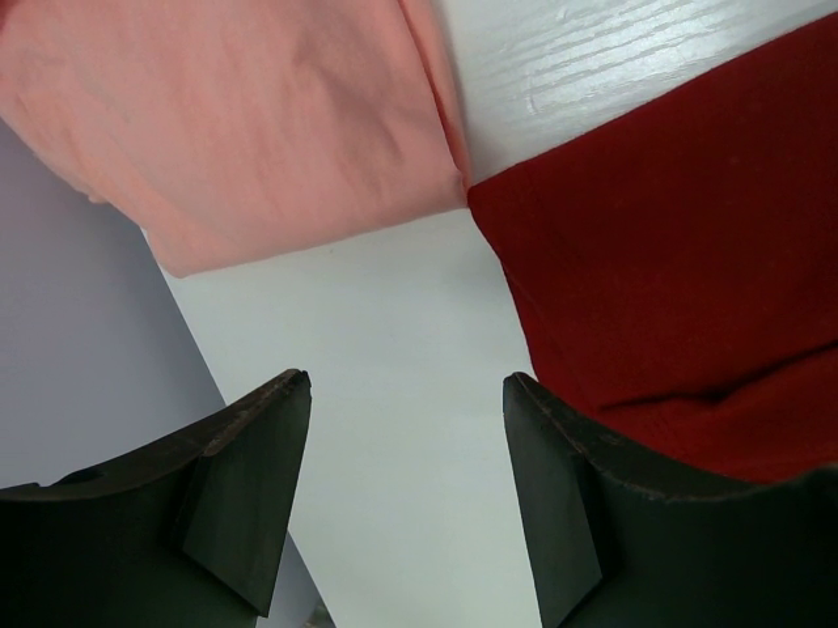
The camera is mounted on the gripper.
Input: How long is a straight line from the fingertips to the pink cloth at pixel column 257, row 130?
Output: roughly 11.1 centimeters
